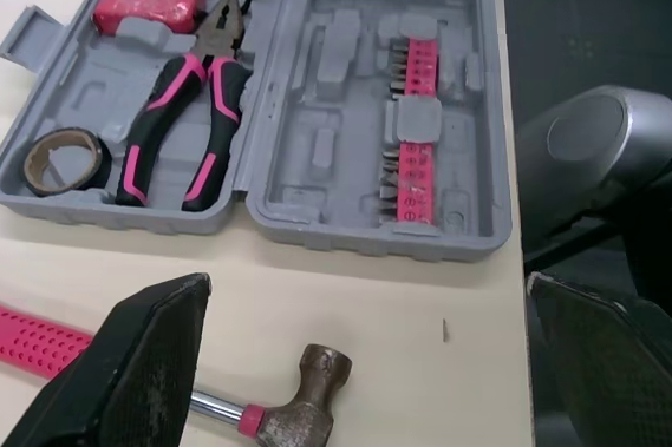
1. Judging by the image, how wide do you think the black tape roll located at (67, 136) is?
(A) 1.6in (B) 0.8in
A
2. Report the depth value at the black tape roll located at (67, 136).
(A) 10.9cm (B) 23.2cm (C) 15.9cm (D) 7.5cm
B
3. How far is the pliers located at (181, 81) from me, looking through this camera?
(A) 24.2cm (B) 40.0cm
A
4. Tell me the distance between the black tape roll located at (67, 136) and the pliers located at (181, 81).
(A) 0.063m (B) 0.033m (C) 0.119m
A
